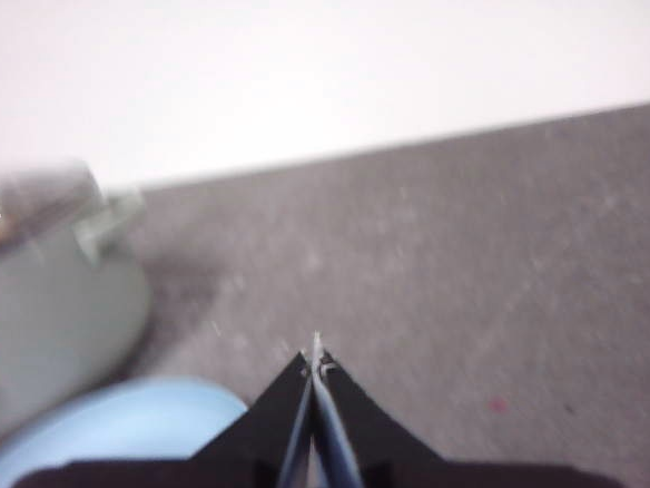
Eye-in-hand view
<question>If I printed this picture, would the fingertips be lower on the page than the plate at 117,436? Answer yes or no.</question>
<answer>No.</answer>
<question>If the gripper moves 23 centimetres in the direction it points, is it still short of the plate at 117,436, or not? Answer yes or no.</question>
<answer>No.</answer>
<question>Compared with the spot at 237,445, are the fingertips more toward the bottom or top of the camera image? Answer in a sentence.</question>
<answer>The fingertips are nearer the top of the camera image than the spot at 237,445.</answer>
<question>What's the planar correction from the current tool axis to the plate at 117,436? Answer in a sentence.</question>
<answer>The alignment correction needed for the plate at 117,436 in the end effector's frame is 12.7 centimetres left and 15.0 centimetres down.</answer>
